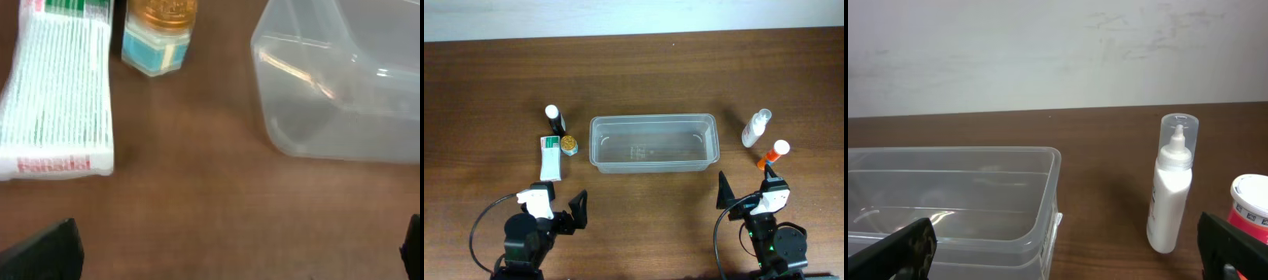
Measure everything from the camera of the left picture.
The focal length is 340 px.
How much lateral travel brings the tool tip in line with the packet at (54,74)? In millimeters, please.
left: 92 millimeters
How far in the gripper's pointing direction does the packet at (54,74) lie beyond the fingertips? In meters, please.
0.082 meters
